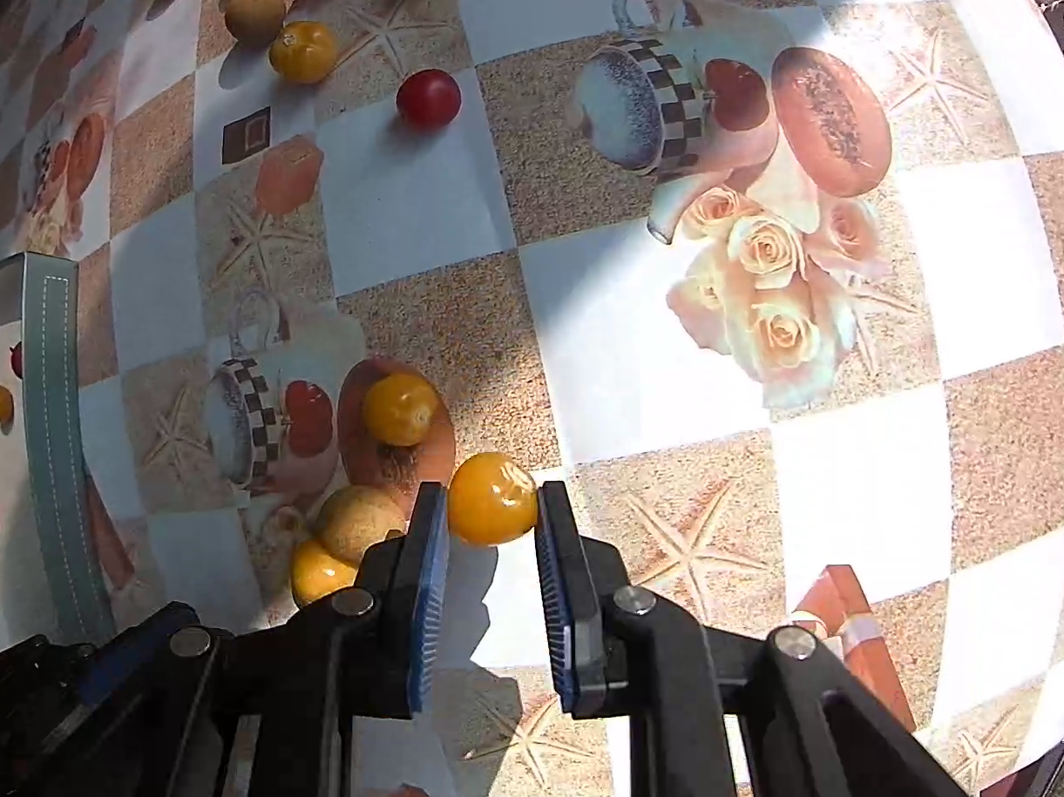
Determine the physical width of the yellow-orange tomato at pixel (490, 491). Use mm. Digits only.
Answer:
20
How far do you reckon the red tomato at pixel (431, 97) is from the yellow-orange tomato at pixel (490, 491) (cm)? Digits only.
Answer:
11.6
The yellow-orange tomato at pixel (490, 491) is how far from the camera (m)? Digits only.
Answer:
0.114
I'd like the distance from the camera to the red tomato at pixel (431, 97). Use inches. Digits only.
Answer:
5.9
